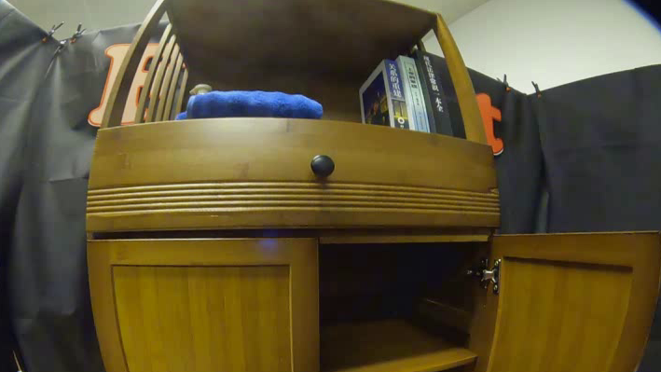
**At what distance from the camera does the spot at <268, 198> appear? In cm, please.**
31.3 centimetres.

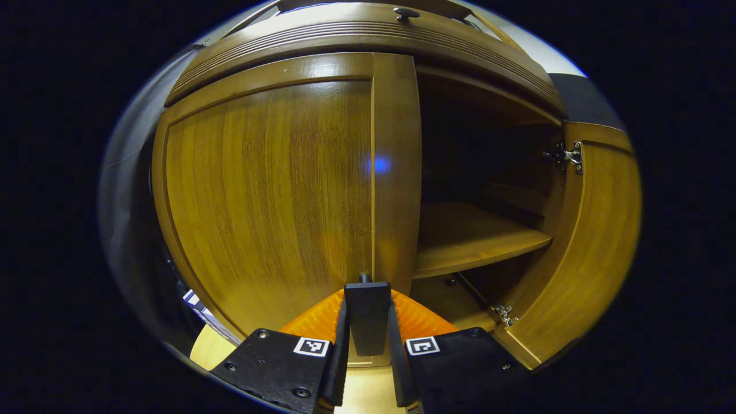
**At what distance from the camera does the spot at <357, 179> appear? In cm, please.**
12.4 centimetres.

